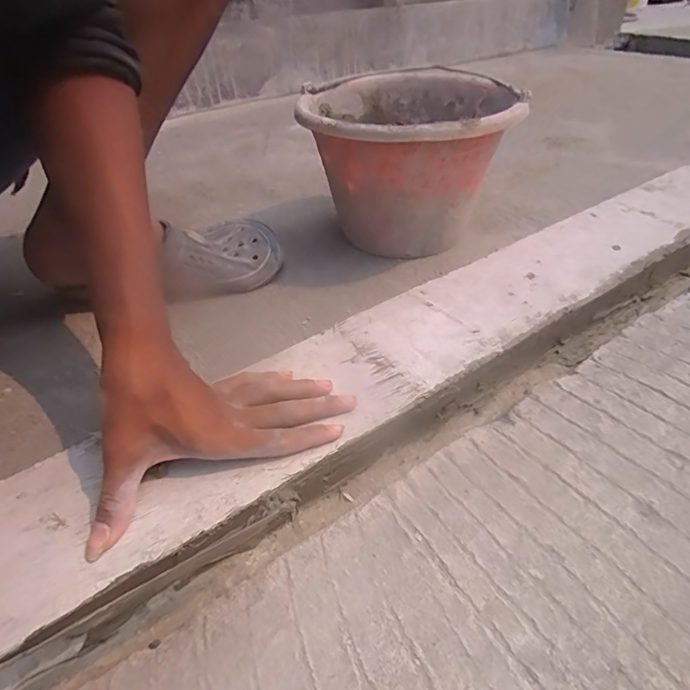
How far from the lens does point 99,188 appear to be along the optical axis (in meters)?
0.293

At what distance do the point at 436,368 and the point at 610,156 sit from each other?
642 mm

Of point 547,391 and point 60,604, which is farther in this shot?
point 547,391

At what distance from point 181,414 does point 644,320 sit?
0.444 m

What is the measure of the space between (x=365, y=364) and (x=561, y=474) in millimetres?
169

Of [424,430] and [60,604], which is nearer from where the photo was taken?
[60,604]

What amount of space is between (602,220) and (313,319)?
401 millimetres

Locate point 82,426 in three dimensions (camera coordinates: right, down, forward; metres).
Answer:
(-0.213, 0.066, 0.356)

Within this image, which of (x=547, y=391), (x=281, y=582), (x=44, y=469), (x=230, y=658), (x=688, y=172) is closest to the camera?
(x=230, y=658)

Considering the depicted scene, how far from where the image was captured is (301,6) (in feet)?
3.700

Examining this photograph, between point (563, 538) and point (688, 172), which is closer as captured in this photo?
point (563, 538)

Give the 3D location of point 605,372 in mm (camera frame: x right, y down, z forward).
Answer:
(231, 24, 389)

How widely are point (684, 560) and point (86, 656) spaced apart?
359mm

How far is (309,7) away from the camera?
3.724 feet

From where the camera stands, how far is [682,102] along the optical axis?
3.451 ft

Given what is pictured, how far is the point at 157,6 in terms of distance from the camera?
35.1cm

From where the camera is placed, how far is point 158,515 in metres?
0.285

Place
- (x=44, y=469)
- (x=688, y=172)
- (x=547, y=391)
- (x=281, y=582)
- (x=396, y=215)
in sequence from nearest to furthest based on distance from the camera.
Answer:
(x=281, y=582) < (x=44, y=469) < (x=547, y=391) < (x=396, y=215) < (x=688, y=172)

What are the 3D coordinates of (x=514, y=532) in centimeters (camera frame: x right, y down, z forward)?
(10.8, 11.9, 27.8)

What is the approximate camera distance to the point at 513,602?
0.245 meters

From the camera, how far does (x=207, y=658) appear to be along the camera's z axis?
241mm

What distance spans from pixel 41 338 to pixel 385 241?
14.82 inches

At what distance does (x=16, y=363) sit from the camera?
16.52 inches
